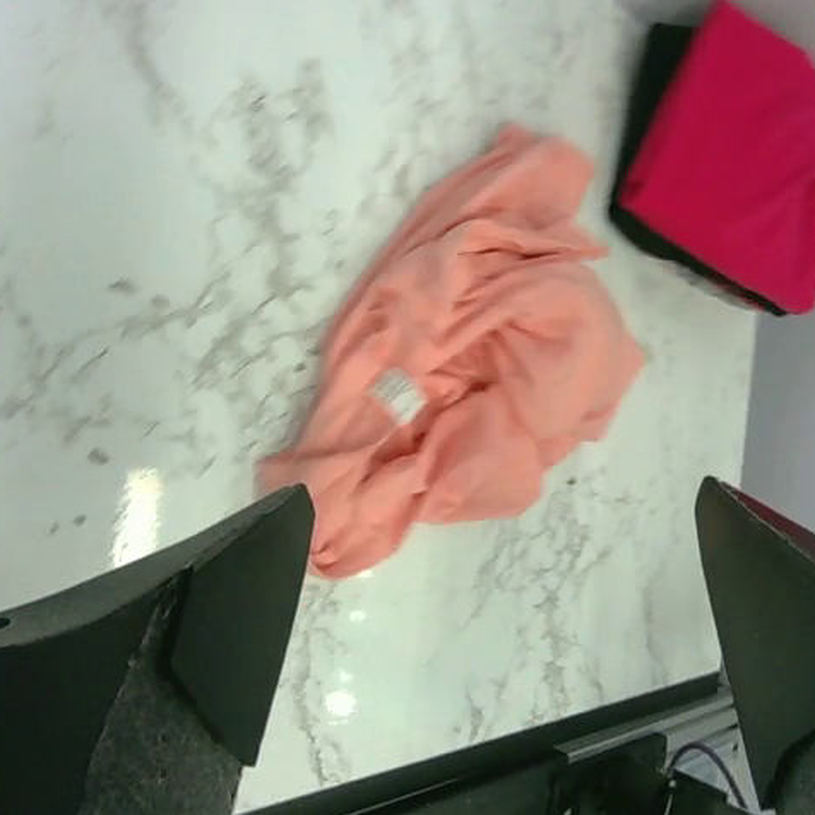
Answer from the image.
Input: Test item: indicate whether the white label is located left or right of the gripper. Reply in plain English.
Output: Left, no doubt.
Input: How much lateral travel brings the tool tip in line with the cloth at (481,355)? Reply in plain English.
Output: It comes to 0.017 metres to the left.
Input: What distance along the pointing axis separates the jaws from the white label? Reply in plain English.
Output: Approx. 0.213 metres.
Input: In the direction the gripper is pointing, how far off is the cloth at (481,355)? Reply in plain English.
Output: 0.280 metres in the pointing direction.
